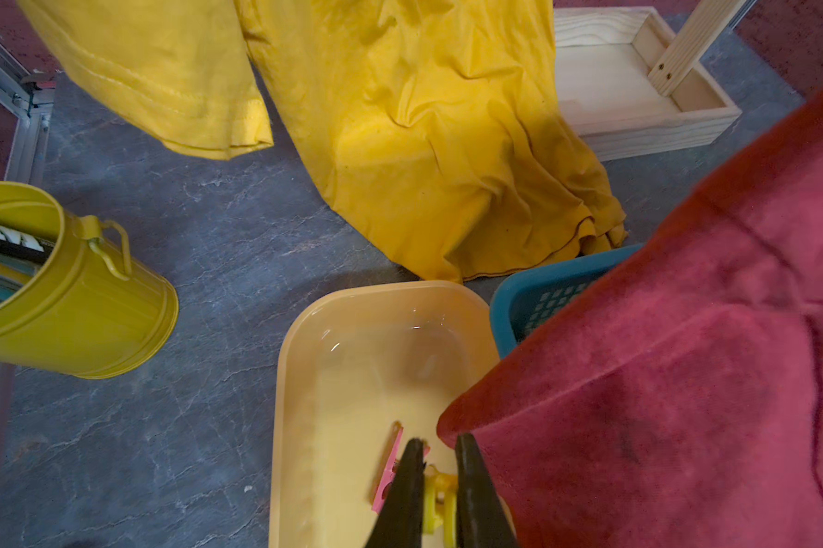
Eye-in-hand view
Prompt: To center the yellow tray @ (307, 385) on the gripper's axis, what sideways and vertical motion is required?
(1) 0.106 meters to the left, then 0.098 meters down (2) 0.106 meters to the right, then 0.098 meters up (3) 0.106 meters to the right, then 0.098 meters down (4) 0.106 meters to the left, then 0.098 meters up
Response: (1)

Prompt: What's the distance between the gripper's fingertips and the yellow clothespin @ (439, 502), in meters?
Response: 0.016 meters

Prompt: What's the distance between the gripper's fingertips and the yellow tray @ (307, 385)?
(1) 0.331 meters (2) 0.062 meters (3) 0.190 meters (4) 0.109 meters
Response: (3)

